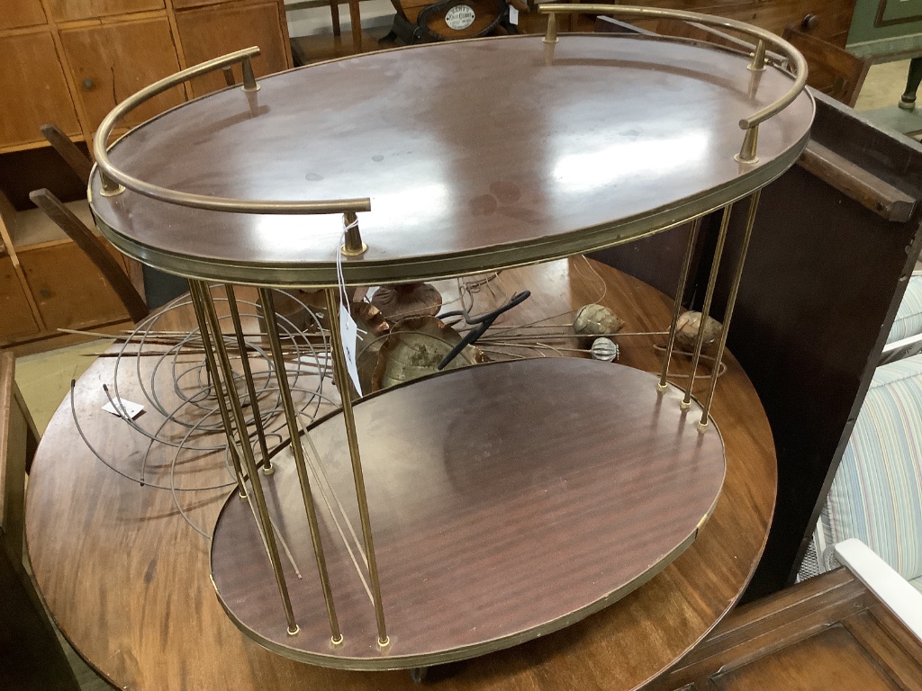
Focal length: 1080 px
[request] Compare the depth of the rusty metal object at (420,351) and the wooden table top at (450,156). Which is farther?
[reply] the rusty metal object
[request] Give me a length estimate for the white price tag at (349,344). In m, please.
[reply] 0.083 m
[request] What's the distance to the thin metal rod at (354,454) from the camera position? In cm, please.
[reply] 94.5 cm
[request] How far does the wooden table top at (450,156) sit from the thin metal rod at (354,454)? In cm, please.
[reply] 30.2 cm
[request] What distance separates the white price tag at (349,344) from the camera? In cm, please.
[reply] 98.4 cm
